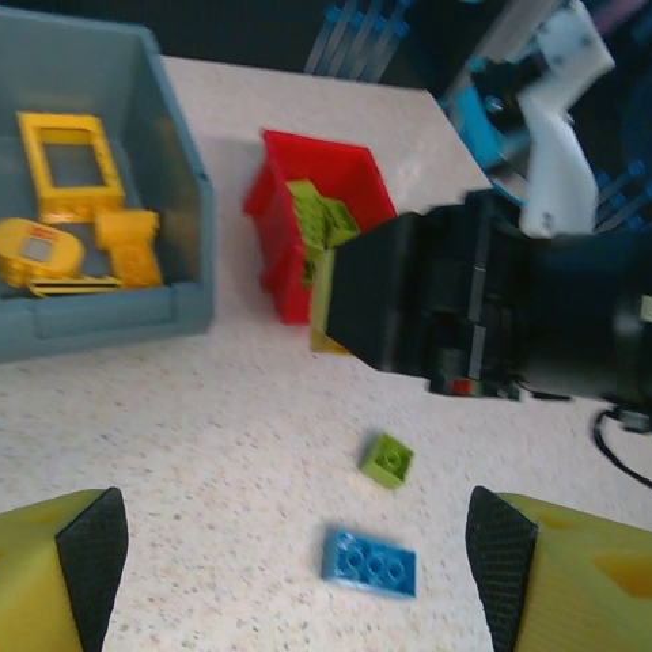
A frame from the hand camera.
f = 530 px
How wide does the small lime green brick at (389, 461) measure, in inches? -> Probably around 1.4 inches.
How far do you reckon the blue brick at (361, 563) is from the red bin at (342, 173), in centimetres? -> They're about 36.9 centimetres apart.
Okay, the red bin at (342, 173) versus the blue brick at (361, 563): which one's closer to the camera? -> That's the blue brick.
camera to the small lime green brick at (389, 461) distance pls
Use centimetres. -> I'd estimate 42.3 centimetres.
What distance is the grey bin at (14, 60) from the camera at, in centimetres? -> The camera is 41.3 centimetres from the grey bin at (14, 60).
